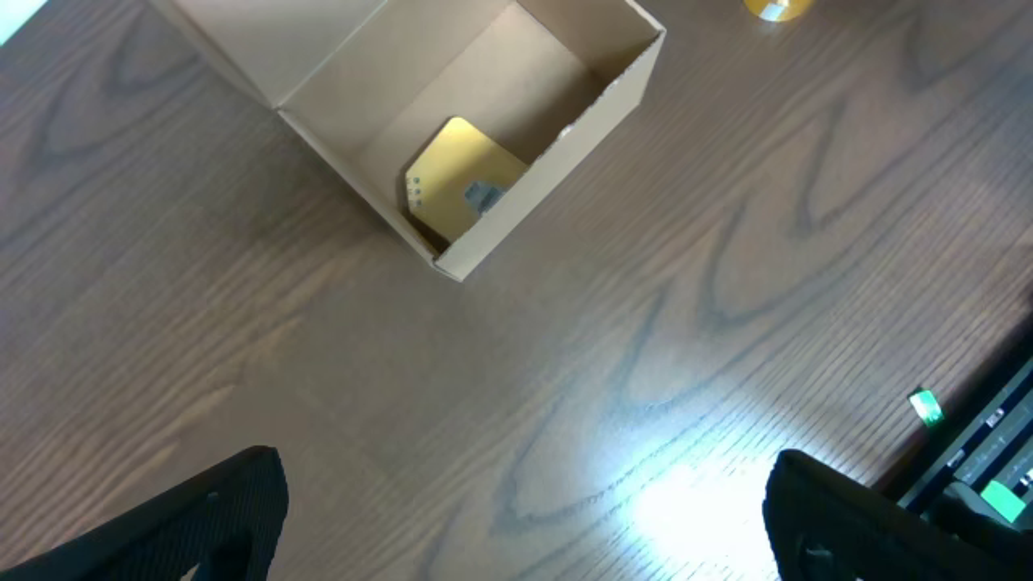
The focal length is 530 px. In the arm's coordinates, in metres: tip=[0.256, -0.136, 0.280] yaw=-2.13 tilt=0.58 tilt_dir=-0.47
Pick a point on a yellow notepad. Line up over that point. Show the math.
Yellow notepad: at (464, 158)
Going straight down, the gripper lands at: (540, 384)
Gap right in the picture: about -0.057 m
Gap up in the picture: about 0.164 m
Picture right, in the arm's axes = (cos(yaw), sin(yaw)) = (cos(-2.13), sin(-2.13)) = (-0.531, -0.848)
Picture up, in the arm's axes = (-sin(yaw), cos(yaw)) = (0.848, -0.531)
Move = gap right * picture right + gap up * picture up = -0.057 * (-0.531, -0.848) + 0.164 * (0.848, -0.531) = (0.169, -0.039) m
Goal = tip + move = (0.256, -0.136) + (0.169, -0.039) = (0.425, -0.175) m
Length of the move = sqrt(0.169^2 + (-0.039)^2) = 0.173 m
Lined up before the move (within 0.02 m)? 0.173 >= 0.02, so no
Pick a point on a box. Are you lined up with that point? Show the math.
Box: at (367, 70)
Going straight down, the gripper lands at: (540, 384)
Gap right in the picture: about -0.113 m
Gap up in the picture: about 0.205 m
Picture right, in the arm's axes = (cos(yaw), sin(yaw)) = (cos(-2.13), sin(-2.13)) = (-0.531, -0.848)
Picture up, in the arm's axes = (-sin(yaw), cos(yaw)) = (0.848, -0.531)
Move = gap right * picture right + gap up * picture up = -0.113 * (-0.531, -0.848) + 0.205 * (0.848, -0.531) = (0.234, -0.013) m
Goal = tip + move = (0.256, -0.136) + (0.234, -0.013) = (0.490, -0.149) m
Length of the move = sqrt(0.234^2 + (-0.013)^2) = 0.234 m
Lined up (within 0.02 m)? 0.234 >= 0.02, so no
